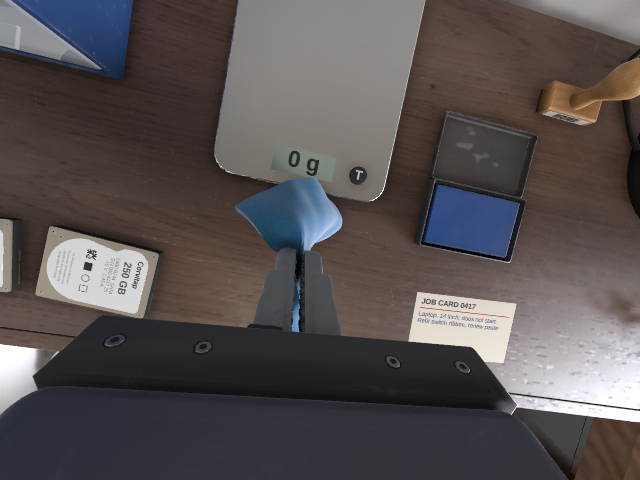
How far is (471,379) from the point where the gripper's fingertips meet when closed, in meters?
0.111

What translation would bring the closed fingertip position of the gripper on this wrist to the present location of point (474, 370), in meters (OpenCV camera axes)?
(0.058, 0.022, -0.091)

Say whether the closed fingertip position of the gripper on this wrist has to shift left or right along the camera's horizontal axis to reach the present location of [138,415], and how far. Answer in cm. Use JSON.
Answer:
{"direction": "left", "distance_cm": 2.0}

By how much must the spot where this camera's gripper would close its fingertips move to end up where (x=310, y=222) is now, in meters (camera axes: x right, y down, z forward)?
(0.007, -0.027, 0.010)

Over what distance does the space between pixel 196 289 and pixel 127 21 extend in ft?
0.842

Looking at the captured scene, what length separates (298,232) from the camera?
156 millimetres

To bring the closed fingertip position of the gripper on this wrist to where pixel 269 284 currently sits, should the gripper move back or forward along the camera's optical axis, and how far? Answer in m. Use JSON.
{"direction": "back", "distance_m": 0.046}

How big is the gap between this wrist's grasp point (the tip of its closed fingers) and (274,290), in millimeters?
51

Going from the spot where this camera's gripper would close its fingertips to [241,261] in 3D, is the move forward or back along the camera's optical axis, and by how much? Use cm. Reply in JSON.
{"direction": "forward", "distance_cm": 10.5}

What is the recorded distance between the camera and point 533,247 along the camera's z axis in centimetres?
30.0

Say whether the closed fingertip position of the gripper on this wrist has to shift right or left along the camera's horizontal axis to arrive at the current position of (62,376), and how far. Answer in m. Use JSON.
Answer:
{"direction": "left", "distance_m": 0.039}

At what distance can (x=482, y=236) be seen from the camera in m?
0.277

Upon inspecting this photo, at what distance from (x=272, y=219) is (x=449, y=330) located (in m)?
0.262

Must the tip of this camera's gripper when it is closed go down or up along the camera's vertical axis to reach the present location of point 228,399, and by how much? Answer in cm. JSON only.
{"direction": "down", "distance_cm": 1.9}

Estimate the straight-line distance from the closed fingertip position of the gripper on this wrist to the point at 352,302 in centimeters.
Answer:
14.3

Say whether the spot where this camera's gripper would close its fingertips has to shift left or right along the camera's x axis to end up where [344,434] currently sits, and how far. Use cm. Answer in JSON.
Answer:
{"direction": "right", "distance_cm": 1.9}

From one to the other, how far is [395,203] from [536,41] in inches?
9.14

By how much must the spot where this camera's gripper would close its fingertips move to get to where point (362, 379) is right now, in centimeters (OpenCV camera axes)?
(2.4, 2.0, -10.0)

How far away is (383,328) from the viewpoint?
29.2 cm

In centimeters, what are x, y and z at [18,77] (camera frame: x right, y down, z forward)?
(-27.4, -14.8, 23.1)
